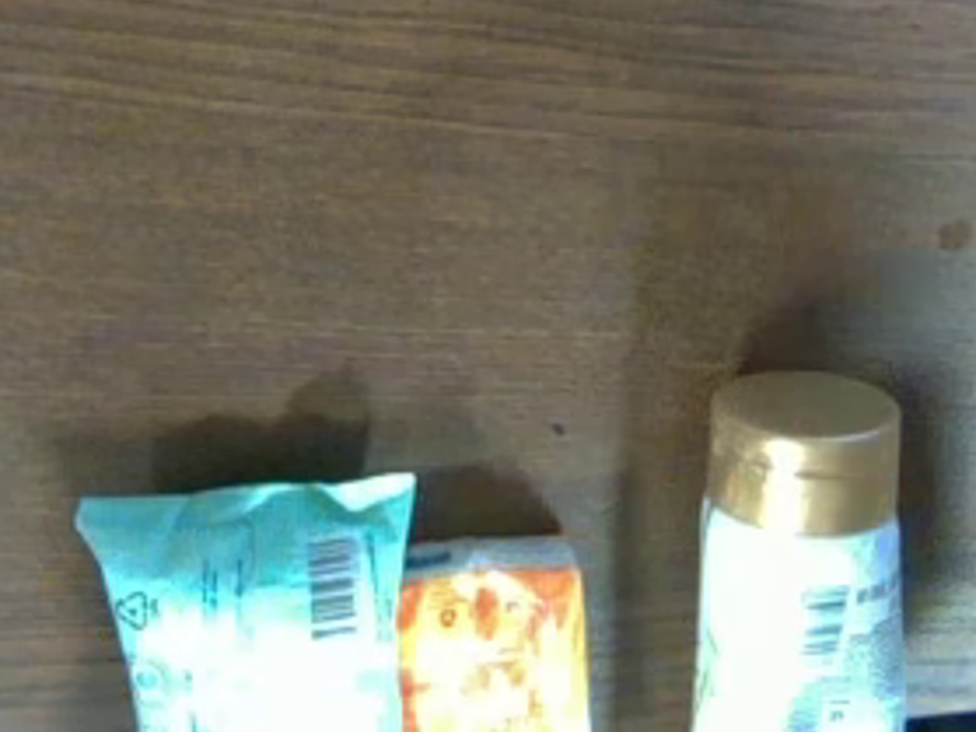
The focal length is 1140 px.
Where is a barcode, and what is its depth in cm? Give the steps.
Pixel: (337, 590)
Edge pixels: (334, 537), (334, 639)
Span in the image = 639 - 537 = 102 px
Real span ≈ 2.4 cm
Depth = focal length × real span / span in the image = 1140 × 2.4 / 102 = 26.8 cm
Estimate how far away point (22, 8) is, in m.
0.275
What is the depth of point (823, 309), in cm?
31.7
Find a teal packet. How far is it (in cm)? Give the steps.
Pixel: (250, 572)
Edge pixels: (127, 654), (397, 654)
Span in the image = 397 - 127 = 270 px
Real span ≈ 6.4 cm
Depth = focal length × real span / span in the image = 1140 × 6.4 / 270 = 27.0 cm
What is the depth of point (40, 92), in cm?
27.8
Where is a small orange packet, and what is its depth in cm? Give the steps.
Pixel: (491, 621)
Edge pixels: (404, 688), (586, 683)
Span in the image = √((586 - 404)² + (688 - 683)²) = 182 px
Real span ≈ 4.7 cm
Depth = focal length × real span / span in the image = 1140 × 4.7 / 182 = 29.4 cm
